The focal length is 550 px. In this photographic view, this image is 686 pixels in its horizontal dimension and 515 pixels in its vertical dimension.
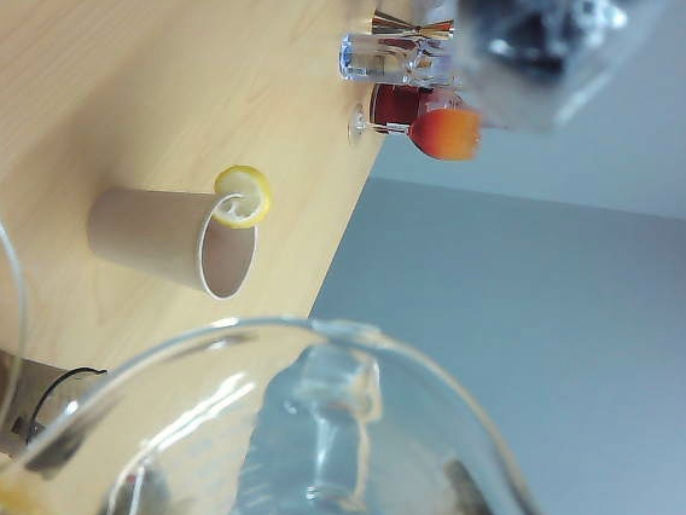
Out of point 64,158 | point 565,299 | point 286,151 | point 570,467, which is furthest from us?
point 565,299

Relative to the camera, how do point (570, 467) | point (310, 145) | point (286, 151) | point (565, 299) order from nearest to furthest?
1. point (286, 151)
2. point (310, 145)
3. point (570, 467)
4. point (565, 299)

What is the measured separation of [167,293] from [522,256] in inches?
78.64

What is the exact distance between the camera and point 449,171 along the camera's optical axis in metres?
2.524

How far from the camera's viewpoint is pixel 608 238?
2.299 metres

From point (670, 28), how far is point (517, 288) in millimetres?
1007

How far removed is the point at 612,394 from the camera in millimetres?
1806

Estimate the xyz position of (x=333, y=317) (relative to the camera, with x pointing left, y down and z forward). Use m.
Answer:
(0.035, 0.234, 2.143)

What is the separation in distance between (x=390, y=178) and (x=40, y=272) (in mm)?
2399

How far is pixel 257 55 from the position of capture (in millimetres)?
556

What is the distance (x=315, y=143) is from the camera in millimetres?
745

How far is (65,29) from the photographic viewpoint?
33.3cm

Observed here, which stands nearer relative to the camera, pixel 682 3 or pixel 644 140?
pixel 682 3

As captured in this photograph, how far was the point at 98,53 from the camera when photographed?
36.0cm

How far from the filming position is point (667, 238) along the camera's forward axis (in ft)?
7.445

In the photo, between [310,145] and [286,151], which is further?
[310,145]

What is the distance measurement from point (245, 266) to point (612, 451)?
1.673 meters

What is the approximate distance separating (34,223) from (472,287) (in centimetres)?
197.5

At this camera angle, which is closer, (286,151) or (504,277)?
(286,151)

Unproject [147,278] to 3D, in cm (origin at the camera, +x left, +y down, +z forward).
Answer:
(15.8, 1.7, 44.9)

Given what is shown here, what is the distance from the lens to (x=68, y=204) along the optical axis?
0.357 meters

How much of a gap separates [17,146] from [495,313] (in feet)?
6.370

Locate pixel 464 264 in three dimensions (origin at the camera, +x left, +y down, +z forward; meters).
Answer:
(-0.503, 0.028, 2.265)
